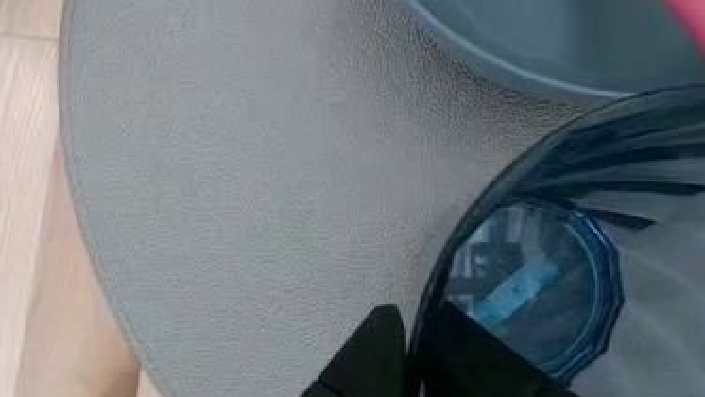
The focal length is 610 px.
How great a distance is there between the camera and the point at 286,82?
209mm

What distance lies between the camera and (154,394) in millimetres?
208

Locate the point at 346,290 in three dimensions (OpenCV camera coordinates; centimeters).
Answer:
(-0.2, 3.1, 20.3)

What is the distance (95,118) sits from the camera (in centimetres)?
21.4

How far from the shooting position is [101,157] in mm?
213

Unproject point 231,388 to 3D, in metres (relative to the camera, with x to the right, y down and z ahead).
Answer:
(-0.041, 0.065, 0.205)

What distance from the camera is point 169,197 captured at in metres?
0.210

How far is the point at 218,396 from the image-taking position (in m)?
0.205

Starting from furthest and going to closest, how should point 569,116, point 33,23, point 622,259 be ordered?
point 33,23, point 569,116, point 622,259

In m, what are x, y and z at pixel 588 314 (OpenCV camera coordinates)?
(0.050, 0.025, 0.127)

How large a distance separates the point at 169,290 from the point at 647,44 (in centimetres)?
17.0

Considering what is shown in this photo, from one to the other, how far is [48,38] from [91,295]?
0.093 metres

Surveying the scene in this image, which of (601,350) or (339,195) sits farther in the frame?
(339,195)

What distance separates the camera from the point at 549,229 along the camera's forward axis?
12.8 centimetres

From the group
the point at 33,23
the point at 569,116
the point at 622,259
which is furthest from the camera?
the point at 33,23

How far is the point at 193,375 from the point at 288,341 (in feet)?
0.115

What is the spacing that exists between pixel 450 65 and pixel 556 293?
0.328 ft

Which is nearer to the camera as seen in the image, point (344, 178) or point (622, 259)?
point (622, 259)

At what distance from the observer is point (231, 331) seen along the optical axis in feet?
0.675

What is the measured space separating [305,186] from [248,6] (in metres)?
0.065

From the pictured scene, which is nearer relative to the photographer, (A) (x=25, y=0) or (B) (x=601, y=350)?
(B) (x=601, y=350)

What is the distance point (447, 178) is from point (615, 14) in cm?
7.0

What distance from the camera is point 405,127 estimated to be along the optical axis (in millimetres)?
204
